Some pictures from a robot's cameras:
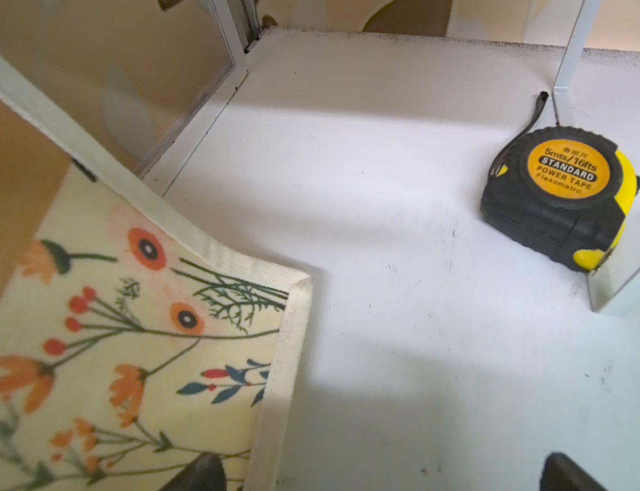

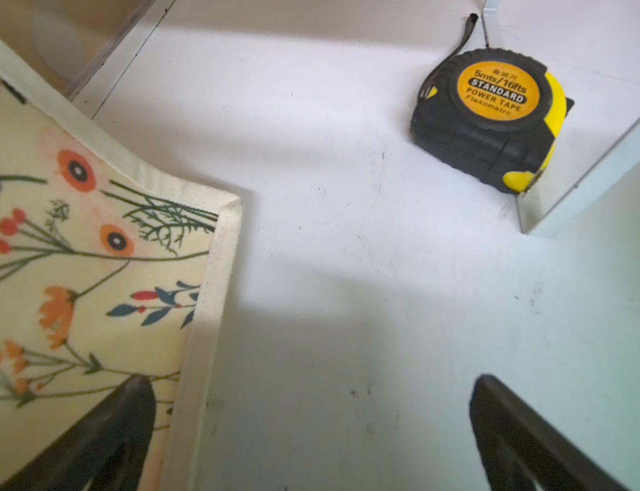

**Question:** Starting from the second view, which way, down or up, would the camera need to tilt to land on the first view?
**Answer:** up

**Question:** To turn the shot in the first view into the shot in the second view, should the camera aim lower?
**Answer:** yes

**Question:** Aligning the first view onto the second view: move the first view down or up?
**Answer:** up

